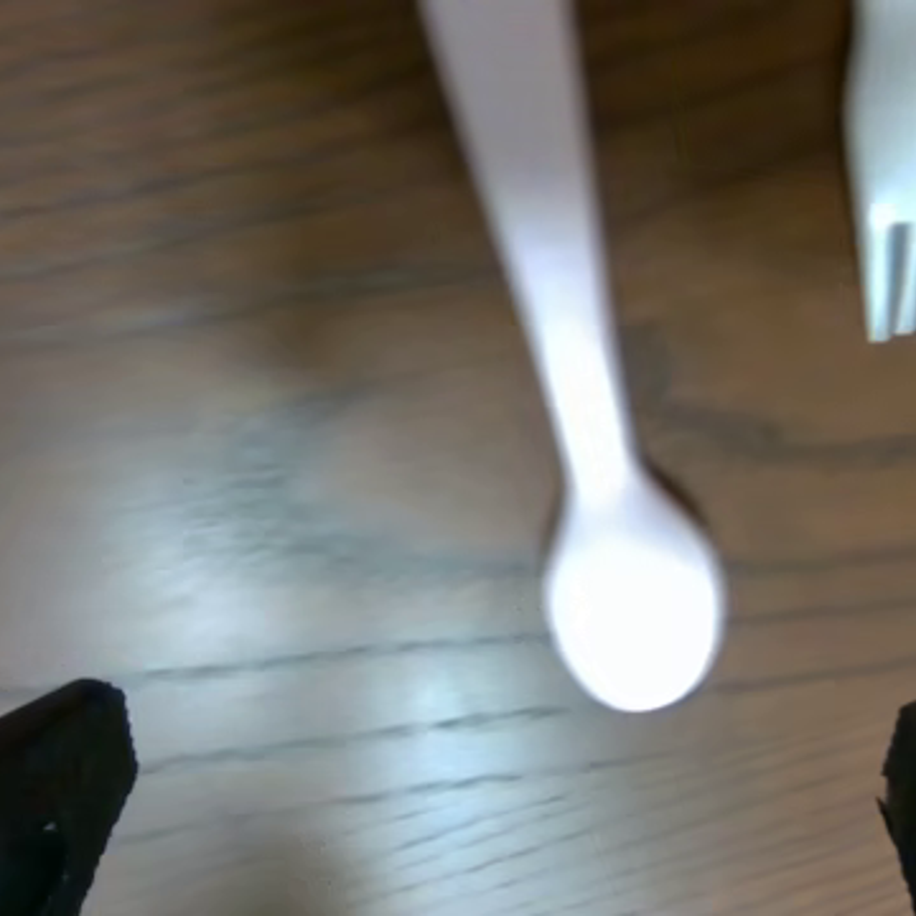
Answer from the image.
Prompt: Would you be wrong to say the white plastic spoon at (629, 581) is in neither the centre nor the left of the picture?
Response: No

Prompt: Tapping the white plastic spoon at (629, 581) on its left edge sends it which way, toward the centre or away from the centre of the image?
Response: Away from the centre

